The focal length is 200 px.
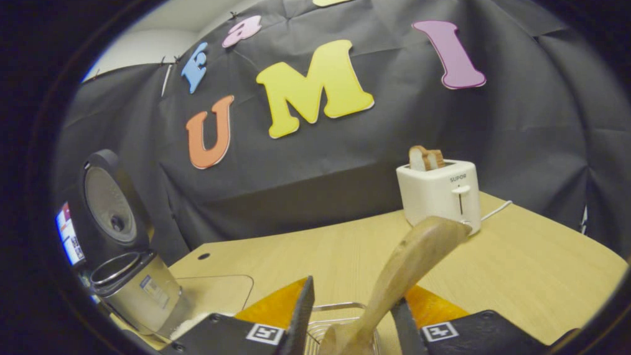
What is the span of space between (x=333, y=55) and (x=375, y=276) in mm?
681

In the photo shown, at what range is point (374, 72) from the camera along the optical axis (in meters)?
0.503

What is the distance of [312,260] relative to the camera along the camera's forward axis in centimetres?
43.8

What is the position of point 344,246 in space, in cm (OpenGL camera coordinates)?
(6.9, -18.8, -46.8)

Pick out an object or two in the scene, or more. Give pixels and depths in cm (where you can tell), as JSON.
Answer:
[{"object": "white toaster", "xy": [440, 193], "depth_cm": 32.3}, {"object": "wooden table", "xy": [527, 266]}]

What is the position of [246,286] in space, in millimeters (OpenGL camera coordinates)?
(-165, -267, -380)

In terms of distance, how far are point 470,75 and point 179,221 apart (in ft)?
4.683

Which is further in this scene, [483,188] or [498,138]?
[483,188]

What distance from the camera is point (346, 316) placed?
0.225m

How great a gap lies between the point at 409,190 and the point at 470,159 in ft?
0.871

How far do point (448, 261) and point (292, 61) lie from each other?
2.536 feet

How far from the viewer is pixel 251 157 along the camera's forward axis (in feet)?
2.316

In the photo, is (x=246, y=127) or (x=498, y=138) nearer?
(x=498, y=138)

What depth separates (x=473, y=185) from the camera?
31.2cm

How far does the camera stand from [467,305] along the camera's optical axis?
15.9cm

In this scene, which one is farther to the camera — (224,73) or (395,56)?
(224,73)

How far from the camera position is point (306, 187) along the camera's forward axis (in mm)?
645

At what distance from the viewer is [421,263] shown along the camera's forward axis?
0.088 m
